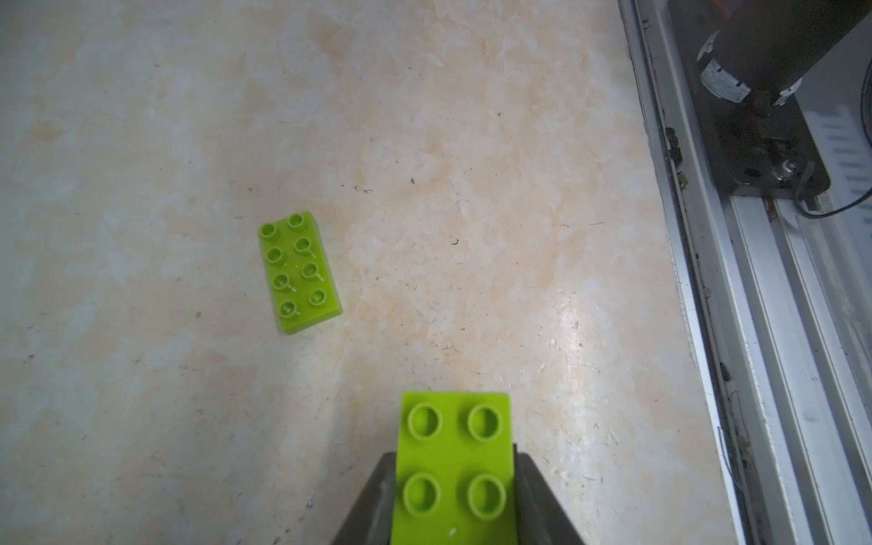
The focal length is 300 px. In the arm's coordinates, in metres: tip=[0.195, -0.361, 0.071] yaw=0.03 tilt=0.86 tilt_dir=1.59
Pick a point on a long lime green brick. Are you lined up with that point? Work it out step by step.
Long lime green brick: at (455, 458)
Where the gripper would land, going straight down: (447, 461)
Offset right in the image ≈ 0.002 m
Offset up in the image ≈ 0.003 m
Image right, in the arm's axes = (cos(yaw), sin(yaw)) = (cos(0.03), sin(0.03)) = (1.000, 0.030)
Image up, in the arm's axes = (-sin(yaw), cos(yaw)) = (-0.030, 1.000)
Move = offset right * image right + offset up * image up = 0.002 * (1.000, 0.030) + 0.003 * (-0.030, 1.000) = (0.002, 0.003) m
Target = tip + move = (0.195, -0.361) + (0.002, 0.003) = (0.197, -0.358) m
Distance to move = sqrt(0.002^2 + 0.003^2) = 0.004 m
Lined up (within 0.02 m)? 0.004 < 0.02, so yes
